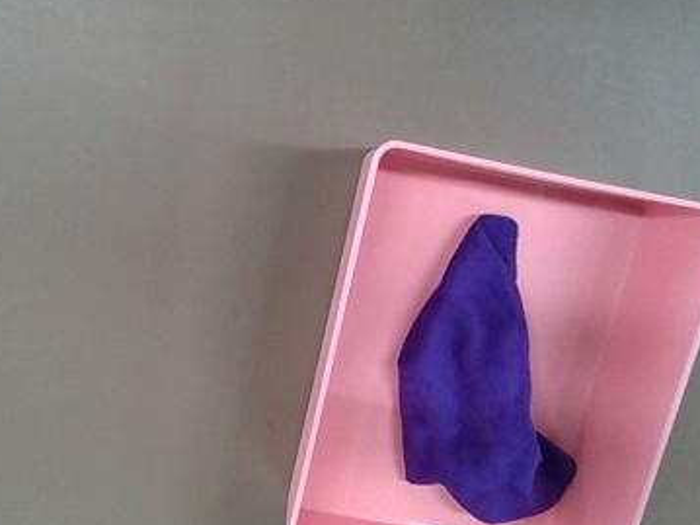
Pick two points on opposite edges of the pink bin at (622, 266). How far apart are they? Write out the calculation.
Real size ≈ 24.7 cm
Edges: (319, 357), (668, 433)
Size in the image = √((668 - 319)² + (433 - 357)²) = 357 px
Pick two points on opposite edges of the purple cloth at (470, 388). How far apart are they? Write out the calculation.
Real size ≈ 20.3 cm
Edges: (443, 275), (503, 519)
Size in the image = √((503 - 443)² + (519 - 275)²) = 251 px
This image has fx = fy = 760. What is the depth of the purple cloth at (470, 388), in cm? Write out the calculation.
Distance from the camera = focal length · real size / size in the image = 760 · 20.3 / 251 = 61.5 cm
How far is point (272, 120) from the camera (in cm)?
56.3
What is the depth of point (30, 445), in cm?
61.9
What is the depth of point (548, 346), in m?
0.599
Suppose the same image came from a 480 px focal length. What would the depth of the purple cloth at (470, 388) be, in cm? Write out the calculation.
Distance from the camera = focal length · real size / size in the image = 480 · 20.3 / 251 = 38.8 cm
